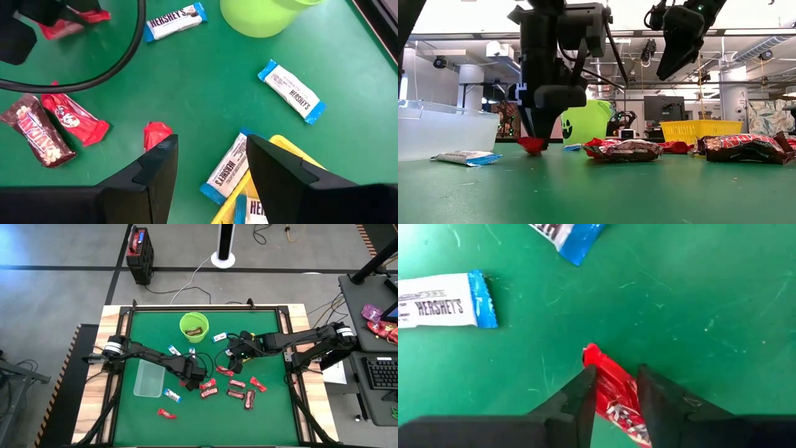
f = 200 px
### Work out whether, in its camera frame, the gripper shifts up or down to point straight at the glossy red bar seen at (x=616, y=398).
down

